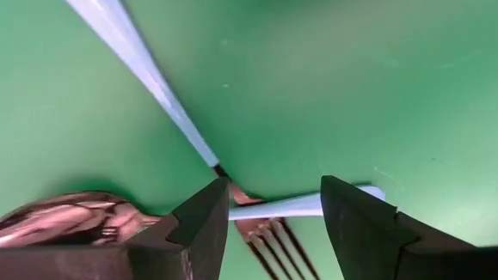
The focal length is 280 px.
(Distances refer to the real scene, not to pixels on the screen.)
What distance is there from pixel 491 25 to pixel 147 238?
0.19m

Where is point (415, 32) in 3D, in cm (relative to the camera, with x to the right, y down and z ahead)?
(8.1, -5.3, 13.5)

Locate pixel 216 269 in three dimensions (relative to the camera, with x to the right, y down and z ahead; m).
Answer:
(-0.010, 0.041, 0.088)

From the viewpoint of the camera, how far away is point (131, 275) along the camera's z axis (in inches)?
1.37

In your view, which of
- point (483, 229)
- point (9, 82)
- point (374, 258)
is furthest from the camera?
point (483, 229)

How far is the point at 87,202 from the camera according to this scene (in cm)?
11.5

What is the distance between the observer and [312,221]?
0.473 ft

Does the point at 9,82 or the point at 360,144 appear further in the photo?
the point at 360,144

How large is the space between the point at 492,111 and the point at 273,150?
0.13 metres

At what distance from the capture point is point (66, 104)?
0.373 feet

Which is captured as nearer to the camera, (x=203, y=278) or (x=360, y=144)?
(x=203, y=278)

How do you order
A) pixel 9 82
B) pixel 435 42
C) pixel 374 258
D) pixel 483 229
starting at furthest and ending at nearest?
pixel 483 229 → pixel 435 42 → pixel 9 82 → pixel 374 258

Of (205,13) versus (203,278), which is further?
(205,13)

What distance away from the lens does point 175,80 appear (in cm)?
12.0

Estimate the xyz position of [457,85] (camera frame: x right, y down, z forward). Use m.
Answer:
(0.109, -0.029, 0.145)

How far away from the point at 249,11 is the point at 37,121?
0.325ft

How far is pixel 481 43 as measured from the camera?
0.14 m

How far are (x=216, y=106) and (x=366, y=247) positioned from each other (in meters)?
0.08

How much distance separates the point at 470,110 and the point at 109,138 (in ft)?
0.60

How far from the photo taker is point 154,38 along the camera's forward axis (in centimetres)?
11.5

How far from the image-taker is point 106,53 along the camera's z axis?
0.11 metres

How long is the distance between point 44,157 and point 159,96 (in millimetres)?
54

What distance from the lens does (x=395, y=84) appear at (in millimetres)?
138
